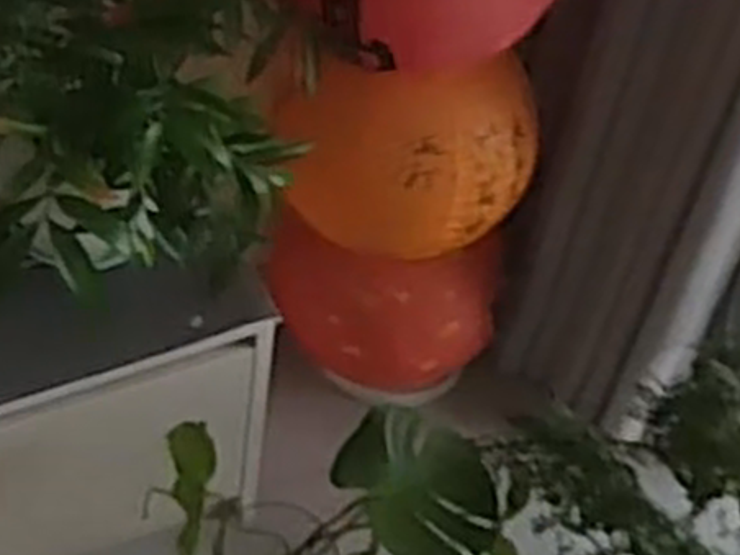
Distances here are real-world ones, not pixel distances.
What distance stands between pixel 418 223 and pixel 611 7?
12.04 inches

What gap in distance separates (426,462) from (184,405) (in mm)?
286

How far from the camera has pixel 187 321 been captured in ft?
4.39

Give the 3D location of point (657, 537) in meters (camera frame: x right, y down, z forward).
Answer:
(0.212, 0.198, 1.102)

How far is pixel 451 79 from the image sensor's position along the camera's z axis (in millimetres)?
1296

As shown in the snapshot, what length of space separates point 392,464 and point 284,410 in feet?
2.13

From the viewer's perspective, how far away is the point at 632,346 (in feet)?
5.38

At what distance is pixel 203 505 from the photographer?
1233mm

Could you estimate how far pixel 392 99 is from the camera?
1309 millimetres

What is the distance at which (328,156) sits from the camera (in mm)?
1375

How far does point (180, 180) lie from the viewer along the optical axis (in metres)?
1.20

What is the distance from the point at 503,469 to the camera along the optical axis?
1263 mm

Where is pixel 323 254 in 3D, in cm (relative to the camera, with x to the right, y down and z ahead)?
(-6.0, -2.9, 161.9)

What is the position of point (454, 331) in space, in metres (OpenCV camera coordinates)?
(0.093, 0.062, 1.615)

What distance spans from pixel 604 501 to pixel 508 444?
94 mm

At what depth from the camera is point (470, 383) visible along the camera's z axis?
1.91 meters
